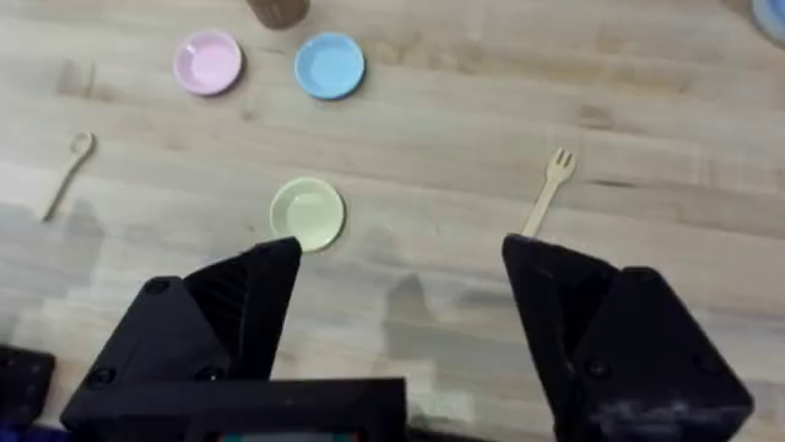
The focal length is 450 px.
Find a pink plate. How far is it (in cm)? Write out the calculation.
Position in the image: (207, 64)
Opposite edges: (174, 63), (242, 63)
Size in pixels = 242 - 174 = 68 px
Real size: about 8.1 cm
Distance from the camera = focal length * real size / size in pixels = 450 * 8.1 / 68 = 53.6 cm
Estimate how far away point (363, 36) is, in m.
0.521
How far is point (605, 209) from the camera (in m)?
0.466
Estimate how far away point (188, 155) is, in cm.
50.6
